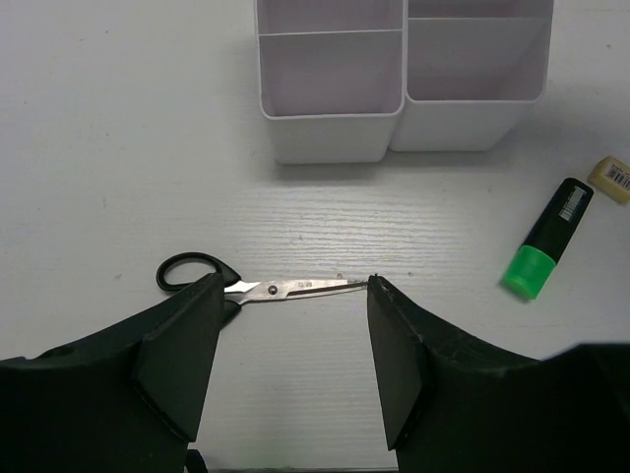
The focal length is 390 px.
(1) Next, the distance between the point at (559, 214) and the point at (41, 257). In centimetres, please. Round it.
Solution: 40 cm
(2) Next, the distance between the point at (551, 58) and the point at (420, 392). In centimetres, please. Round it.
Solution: 38 cm
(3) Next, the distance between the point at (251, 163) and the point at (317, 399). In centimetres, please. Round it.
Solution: 19 cm
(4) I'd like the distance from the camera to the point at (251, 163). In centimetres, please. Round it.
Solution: 32 cm
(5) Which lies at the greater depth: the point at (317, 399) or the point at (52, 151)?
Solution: the point at (52, 151)
